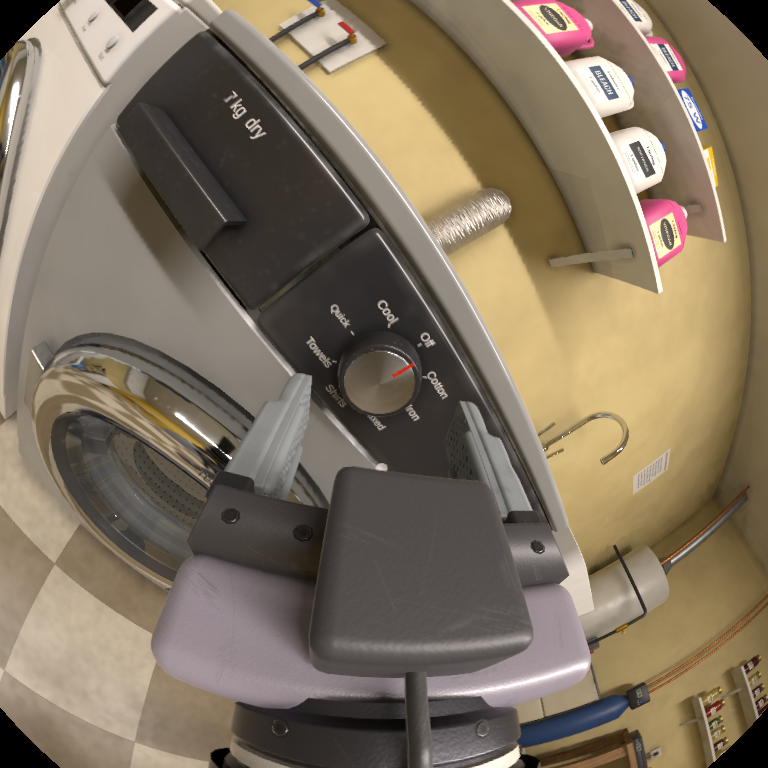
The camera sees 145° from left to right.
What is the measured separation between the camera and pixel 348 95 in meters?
0.517

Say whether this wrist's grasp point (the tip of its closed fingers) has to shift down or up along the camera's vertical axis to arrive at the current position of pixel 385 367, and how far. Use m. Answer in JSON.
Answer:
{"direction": "up", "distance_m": 0.023}

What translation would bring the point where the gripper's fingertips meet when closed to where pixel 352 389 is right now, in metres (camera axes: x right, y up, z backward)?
(-0.018, 0.011, -0.020)

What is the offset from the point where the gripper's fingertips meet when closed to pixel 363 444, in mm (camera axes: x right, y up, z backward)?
(-14, -32, -67)

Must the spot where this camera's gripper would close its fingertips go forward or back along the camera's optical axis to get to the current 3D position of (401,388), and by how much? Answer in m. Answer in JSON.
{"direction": "forward", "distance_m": 0.019}

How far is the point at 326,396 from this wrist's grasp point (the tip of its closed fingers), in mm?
60

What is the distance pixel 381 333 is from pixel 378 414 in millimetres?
50

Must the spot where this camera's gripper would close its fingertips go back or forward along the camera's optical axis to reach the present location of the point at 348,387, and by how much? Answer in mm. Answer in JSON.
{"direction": "forward", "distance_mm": 19}

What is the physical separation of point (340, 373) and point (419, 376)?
0.150ft

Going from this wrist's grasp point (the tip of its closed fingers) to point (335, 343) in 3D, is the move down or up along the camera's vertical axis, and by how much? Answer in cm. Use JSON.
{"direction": "up", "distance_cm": 3.9}

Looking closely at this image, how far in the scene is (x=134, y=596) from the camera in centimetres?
40.1

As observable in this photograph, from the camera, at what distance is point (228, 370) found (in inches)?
7.84

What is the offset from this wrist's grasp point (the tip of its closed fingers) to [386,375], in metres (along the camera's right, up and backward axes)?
(0.002, 0.019, -0.015)

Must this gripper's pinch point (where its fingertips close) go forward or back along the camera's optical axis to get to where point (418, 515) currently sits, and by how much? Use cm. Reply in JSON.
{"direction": "back", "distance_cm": 11.1}

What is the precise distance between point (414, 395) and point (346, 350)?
0.160 feet

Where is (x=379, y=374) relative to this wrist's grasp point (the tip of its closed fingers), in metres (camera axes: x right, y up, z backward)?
(-0.002, 0.019, -0.015)

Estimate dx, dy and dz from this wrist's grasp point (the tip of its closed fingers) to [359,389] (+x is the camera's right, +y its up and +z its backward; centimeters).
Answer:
(-1.3, 1.1, -2.0)

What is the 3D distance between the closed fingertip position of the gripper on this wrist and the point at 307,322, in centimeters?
7.3

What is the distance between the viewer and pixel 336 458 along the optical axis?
23.6cm

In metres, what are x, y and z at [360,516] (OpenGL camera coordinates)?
(-0.004, -0.021, -0.044)
